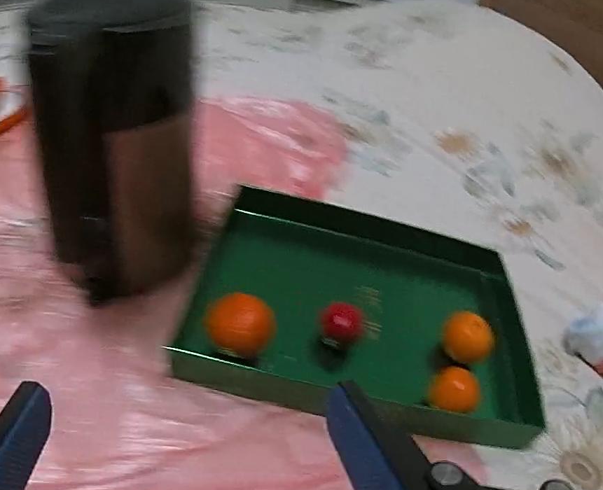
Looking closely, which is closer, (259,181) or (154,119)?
(154,119)

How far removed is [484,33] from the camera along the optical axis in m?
0.877

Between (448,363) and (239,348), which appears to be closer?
(239,348)

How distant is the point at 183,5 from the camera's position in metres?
0.249

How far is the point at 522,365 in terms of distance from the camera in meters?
0.343

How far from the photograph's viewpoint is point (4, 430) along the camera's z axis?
7.1 centimetres

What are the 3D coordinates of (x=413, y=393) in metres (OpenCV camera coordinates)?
(0.092, 0.112, 0.317)

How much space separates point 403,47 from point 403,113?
26.7cm

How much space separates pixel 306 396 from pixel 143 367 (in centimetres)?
11.4

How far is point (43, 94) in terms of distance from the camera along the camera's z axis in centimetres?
17.4

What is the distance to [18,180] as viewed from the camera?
410 millimetres

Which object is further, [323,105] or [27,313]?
[323,105]

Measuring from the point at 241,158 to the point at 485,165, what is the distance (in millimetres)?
396

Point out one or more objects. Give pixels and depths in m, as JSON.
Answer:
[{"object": "big orange", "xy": [241, 321], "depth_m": 0.286}, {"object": "tray", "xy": [501, 291], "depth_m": 0.418}]

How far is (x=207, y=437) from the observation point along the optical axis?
24.1cm

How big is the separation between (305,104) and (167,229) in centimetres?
40.8

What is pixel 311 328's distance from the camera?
34.5 cm

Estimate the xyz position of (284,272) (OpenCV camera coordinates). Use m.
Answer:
(-0.015, 0.025, 0.390)
